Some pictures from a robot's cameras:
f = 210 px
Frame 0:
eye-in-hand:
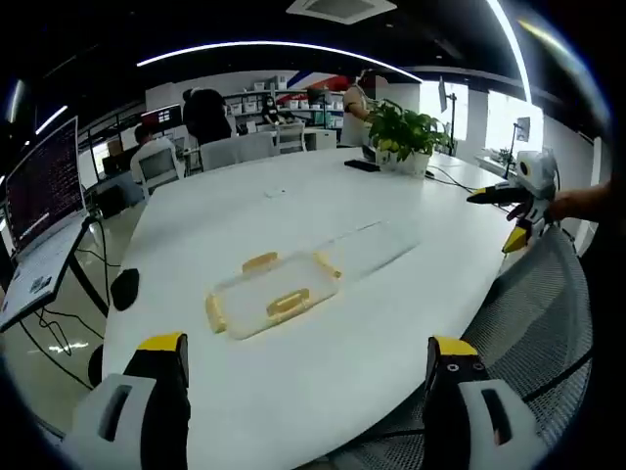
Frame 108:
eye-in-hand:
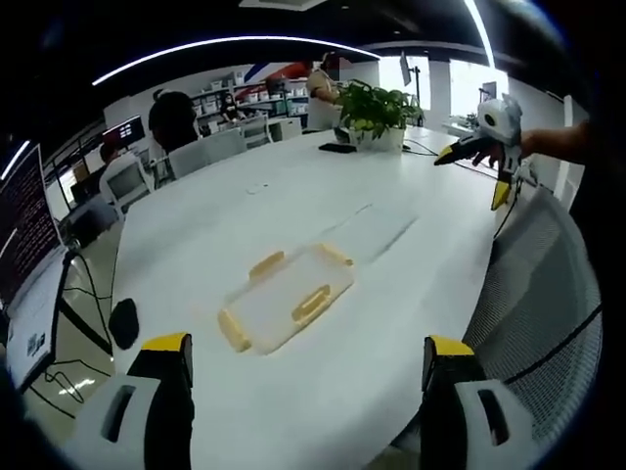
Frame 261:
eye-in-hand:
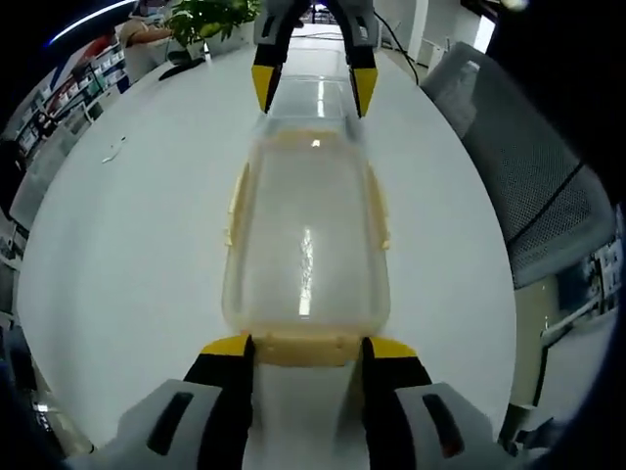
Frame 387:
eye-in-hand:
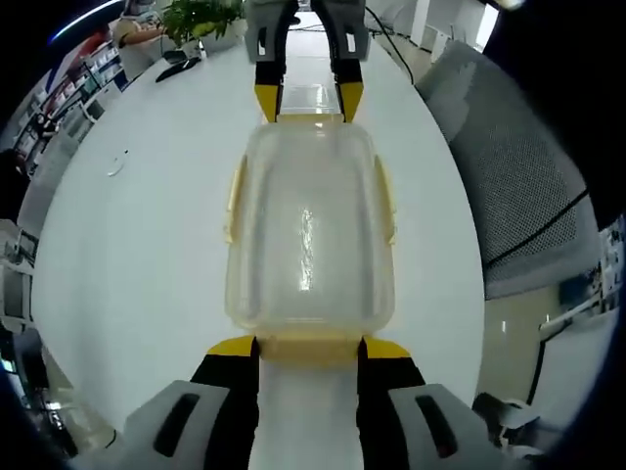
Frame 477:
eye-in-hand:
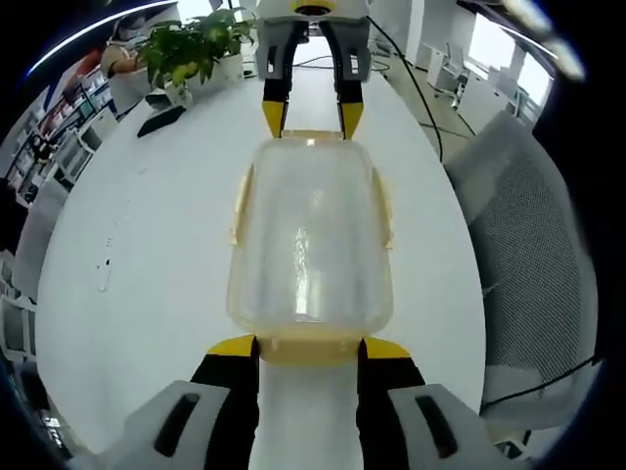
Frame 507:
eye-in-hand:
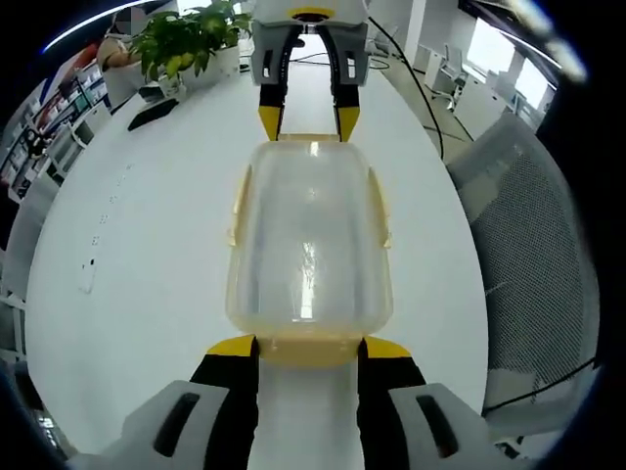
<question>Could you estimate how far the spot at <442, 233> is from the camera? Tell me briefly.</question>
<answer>It's 0.226m away.</answer>
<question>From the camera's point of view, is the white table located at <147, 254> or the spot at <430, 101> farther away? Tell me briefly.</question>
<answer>I'd go with the spot at <430, 101>.</answer>
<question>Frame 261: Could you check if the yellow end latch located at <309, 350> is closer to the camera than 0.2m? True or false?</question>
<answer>True</answer>
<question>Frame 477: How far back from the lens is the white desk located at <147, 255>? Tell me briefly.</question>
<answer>I'd estimate 0.234m.</answer>
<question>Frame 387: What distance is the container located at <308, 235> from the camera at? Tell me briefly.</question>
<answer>It's 0.143m away.</answer>
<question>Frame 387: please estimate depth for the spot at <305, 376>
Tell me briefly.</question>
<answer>The depth is 0.152m.</answer>
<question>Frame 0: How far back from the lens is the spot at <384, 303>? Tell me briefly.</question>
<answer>I'd estimate 0.272m.</answer>
